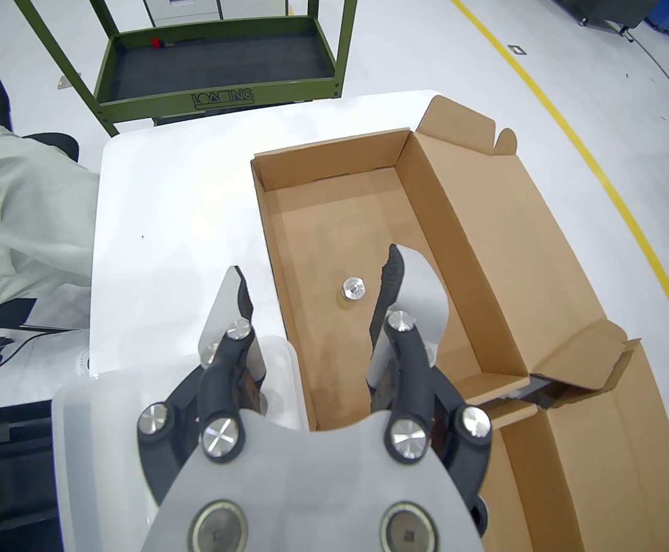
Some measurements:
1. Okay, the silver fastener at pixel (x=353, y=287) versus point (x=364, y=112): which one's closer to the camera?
The silver fastener at pixel (x=353, y=287).
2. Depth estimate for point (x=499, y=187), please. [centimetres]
37.0 centimetres.
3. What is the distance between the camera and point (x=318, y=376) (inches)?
11.1 inches.
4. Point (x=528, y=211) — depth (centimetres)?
38.0 centimetres.
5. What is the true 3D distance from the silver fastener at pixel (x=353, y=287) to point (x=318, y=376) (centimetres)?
10.9 centimetres.
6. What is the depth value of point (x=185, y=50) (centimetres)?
74.3 centimetres.
